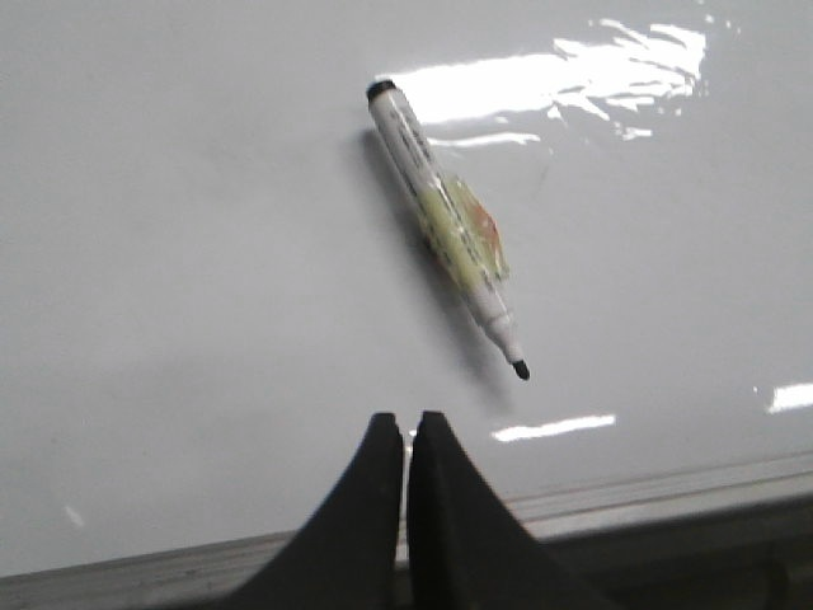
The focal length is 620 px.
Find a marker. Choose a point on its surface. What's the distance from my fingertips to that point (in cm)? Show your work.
Where the fingertips would meet: at (405, 457), depth ≈ 11.6 cm
Marker: at (459, 228), depth ≈ 24.4 cm
Ahead = object depth - fingertip depth = 24.4 - 11.6 = 12.8 cm
Right of the fingertips ≈ 2.1 cm
Down from the fingertips ≈ -5.3 cm
Distance = √(ahead² + right² + down²) = √(12.8² + 2.1² + (-5.3)²) = 14.0 cm
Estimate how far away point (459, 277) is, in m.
0.24
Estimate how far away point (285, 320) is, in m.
0.26
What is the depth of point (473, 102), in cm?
28.5
